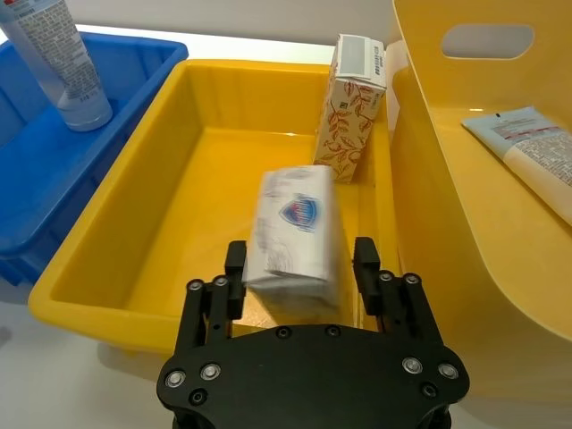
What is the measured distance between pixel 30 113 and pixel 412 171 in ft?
1.237

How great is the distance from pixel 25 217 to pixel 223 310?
0.807 feet

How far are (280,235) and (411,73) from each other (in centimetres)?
13.8

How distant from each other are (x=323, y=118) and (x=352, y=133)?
0.025 meters

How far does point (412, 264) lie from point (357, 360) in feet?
0.441

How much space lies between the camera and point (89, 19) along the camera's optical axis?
48.8 centimetres

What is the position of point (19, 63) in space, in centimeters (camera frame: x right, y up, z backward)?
(-26.0, 14.5, -33.7)

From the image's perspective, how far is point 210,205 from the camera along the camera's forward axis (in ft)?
0.949

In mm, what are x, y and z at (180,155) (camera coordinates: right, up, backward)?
(-91, 49, -299)

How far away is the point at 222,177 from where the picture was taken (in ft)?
1.011

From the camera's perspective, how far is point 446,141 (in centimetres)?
34.5

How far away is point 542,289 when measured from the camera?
0.251 metres

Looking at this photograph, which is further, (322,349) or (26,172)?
(26,172)

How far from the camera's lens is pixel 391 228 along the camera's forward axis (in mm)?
193

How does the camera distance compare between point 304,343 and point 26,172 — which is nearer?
point 304,343

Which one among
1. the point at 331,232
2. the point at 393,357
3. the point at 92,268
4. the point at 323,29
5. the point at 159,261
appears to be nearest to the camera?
the point at 393,357

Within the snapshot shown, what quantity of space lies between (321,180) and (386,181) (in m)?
0.071

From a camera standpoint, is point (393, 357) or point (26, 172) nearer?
point (393, 357)

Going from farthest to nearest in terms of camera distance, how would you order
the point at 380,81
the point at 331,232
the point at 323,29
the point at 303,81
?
the point at 323,29
the point at 303,81
the point at 380,81
the point at 331,232

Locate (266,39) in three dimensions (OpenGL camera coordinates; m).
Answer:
(-0.028, 0.236, -0.475)

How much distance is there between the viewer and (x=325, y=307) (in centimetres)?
15.7

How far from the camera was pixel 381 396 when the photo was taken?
3.73 inches

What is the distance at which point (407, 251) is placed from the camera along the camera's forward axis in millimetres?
235
